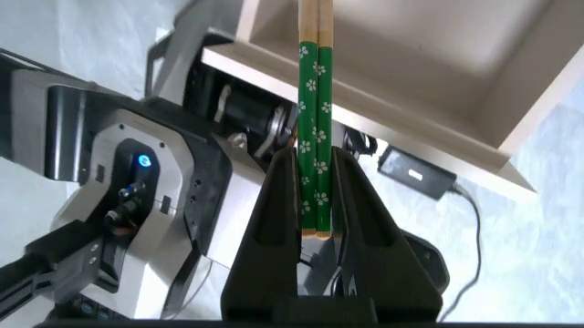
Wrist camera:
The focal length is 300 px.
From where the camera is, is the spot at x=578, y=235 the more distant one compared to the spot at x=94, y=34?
no
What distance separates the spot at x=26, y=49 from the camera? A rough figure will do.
1004 mm
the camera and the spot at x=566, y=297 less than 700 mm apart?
no
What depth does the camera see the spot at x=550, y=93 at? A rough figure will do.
294 mm
